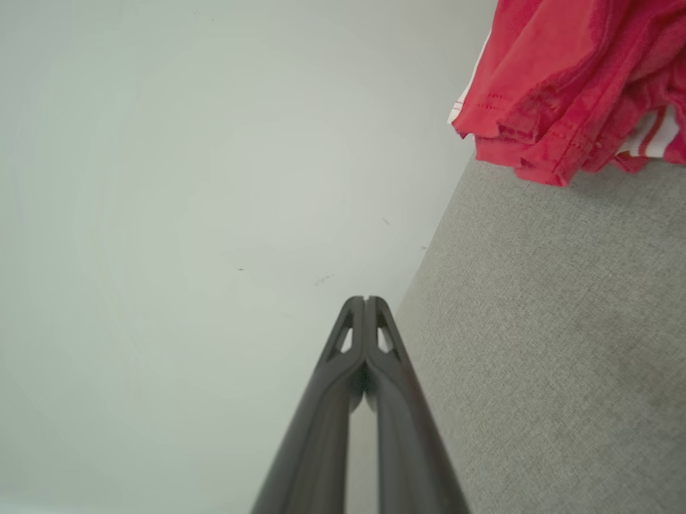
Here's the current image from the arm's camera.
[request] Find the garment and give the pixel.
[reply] (x=592, y=79)
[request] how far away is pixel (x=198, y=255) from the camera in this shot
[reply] approx. 38.8 cm
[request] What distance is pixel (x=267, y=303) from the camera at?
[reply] approx. 40.8 cm
